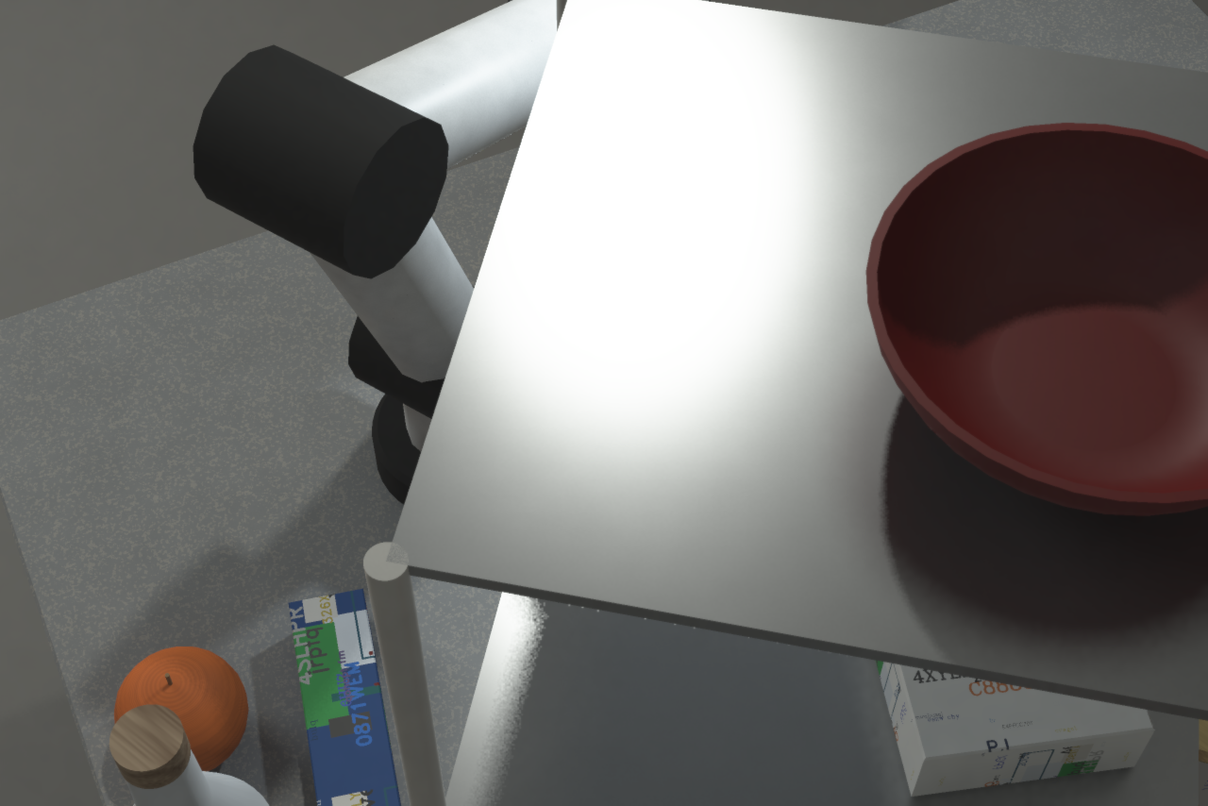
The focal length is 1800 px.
Taking depth into account, the spot at column 879, row 479 and the bowl seen at column 1056, row 312 are 8.0cm apart.
Along the camera's viewing axis, the bowl seen at column 1056, row 312 is 52.7cm out.
Between the spot at column 237, row 728 and the spot at column 879, row 479, the one more in the foreground is the spot at column 879, row 479.
By my estimate, the spot at column 338, row 664 is 105.2cm from the camera.
